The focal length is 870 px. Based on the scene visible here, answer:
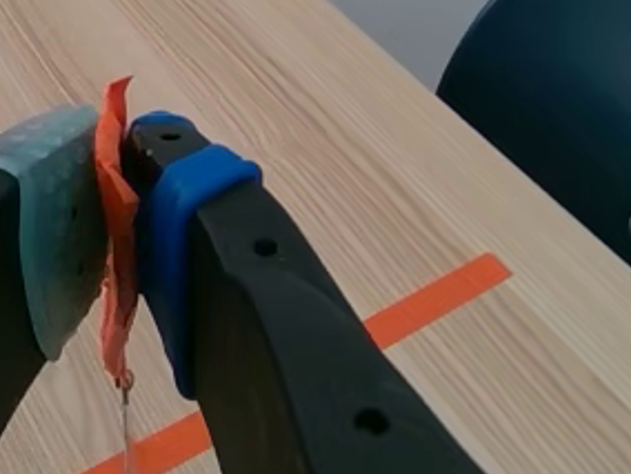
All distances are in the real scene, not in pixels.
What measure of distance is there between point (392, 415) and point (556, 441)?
414 millimetres

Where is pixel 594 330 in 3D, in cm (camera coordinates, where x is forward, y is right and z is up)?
(50.6, 14.9, -4.9)

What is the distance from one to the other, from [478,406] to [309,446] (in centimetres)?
41.5

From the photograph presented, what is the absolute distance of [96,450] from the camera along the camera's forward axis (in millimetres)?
426

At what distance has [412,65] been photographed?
125.9cm

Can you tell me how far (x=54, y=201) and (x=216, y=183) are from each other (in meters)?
0.02

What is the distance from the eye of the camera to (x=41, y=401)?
43.6cm

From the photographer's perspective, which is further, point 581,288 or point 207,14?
point 207,14

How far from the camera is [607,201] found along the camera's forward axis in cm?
64.6

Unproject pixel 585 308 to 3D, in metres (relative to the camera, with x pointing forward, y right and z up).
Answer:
(0.514, 0.148, -0.038)

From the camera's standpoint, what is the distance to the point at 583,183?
25.63 inches

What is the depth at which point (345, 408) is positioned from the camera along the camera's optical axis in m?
0.07

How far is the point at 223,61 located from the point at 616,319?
30.2cm

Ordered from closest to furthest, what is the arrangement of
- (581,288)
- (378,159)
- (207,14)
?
1. (581,288)
2. (378,159)
3. (207,14)

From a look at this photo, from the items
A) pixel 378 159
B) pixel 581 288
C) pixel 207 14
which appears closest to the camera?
pixel 581 288

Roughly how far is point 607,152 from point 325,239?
0.753 feet

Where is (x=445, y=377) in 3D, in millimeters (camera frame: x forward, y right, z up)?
(476, 65, -71)

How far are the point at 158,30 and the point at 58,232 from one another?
545mm

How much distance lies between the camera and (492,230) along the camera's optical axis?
542 millimetres

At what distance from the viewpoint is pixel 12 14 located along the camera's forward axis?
62.1 cm

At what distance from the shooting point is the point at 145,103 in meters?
0.58
